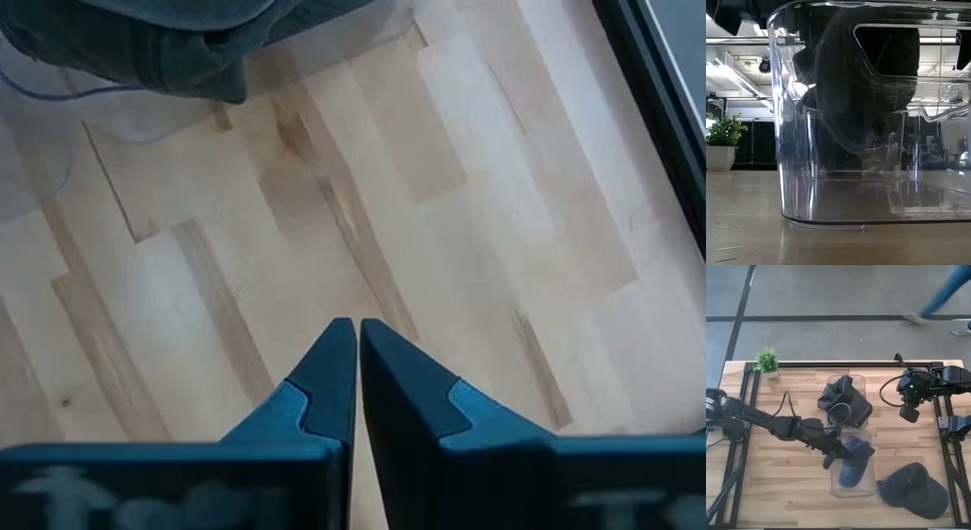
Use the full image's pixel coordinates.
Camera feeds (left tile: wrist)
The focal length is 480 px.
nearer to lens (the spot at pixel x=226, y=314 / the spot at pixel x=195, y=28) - The spot at pixel x=195, y=28
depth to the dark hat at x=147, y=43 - 17.4 cm
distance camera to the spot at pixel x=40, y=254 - 28.6 cm
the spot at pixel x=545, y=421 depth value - 33.2 cm
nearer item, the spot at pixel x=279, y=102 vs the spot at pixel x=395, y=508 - The spot at pixel x=395, y=508
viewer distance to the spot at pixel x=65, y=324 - 28.6 cm
